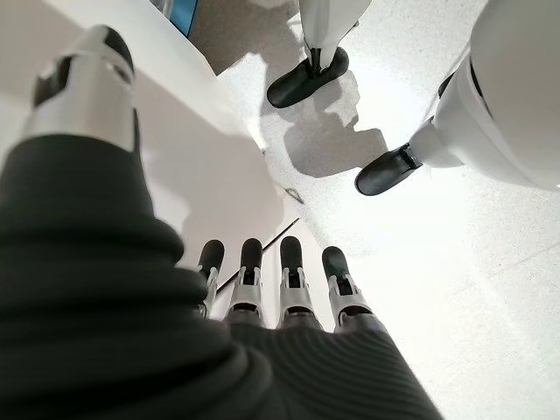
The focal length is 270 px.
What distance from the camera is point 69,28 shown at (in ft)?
0.563

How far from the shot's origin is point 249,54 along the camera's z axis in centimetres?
62.8

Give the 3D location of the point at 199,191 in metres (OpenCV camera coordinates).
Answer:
(-0.051, -0.003, 0.220)

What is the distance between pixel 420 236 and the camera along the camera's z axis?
21.75 inches

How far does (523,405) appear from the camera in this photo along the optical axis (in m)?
0.504

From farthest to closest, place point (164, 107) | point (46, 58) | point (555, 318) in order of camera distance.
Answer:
1. point (555, 318)
2. point (164, 107)
3. point (46, 58)

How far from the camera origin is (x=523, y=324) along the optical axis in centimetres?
50.9

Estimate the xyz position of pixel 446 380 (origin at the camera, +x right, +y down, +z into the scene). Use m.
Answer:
(0.349, 0.352, 0.535)

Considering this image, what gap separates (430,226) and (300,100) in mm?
368

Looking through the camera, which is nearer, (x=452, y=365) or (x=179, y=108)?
(x=179, y=108)

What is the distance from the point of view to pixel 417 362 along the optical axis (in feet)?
1.797

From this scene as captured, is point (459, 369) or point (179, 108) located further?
point (459, 369)

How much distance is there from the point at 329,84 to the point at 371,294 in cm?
44.9

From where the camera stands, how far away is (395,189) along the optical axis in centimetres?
56.6

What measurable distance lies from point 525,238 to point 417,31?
1.464 ft

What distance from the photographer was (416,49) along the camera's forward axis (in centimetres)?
56.4

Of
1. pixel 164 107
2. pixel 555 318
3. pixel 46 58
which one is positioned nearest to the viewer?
pixel 46 58

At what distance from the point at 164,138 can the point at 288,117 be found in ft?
1.437

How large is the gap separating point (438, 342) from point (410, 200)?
275 mm

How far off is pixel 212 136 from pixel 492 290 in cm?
57.9

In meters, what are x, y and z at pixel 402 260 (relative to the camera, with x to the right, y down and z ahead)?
(0.281, 0.131, 0.557)

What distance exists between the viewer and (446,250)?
0.542 metres

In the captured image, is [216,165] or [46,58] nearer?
[46,58]
